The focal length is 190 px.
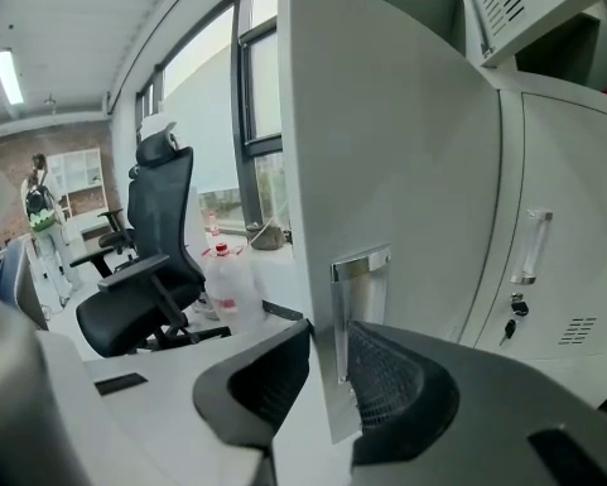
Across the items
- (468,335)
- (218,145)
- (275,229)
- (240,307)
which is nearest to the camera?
(468,335)

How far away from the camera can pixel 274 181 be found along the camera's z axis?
4.487 ft

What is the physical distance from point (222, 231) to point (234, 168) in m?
0.603

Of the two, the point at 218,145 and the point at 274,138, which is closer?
the point at 274,138

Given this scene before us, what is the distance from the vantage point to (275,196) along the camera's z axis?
4.643 feet

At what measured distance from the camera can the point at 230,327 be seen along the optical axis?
1078 mm

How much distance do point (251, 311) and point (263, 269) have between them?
26.6cm

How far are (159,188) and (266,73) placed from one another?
1.014 m

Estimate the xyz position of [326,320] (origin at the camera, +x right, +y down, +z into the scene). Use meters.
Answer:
(0.013, 0.046, 0.109)

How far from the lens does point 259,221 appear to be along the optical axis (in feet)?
4.974

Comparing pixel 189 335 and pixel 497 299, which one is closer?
pixel 497 299

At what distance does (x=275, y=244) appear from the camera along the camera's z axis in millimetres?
1233

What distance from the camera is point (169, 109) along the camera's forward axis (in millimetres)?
1769

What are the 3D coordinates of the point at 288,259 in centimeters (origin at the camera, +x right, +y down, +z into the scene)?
(-8.7, 9.4, 109.3)

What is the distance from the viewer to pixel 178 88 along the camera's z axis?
5.243 ft

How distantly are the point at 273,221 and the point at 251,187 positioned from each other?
0.310m

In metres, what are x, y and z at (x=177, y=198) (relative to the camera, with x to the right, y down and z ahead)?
(-0.546, -0.181, 0.748)

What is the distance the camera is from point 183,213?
0.752m

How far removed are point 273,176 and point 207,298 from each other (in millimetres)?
944

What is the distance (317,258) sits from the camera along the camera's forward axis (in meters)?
0.101

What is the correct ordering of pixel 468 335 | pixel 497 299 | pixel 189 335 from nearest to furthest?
pixel 497 299 → pixel 468 335 → pixel 189 335

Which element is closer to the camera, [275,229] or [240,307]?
[240,307]

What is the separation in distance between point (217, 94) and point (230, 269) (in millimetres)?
1462
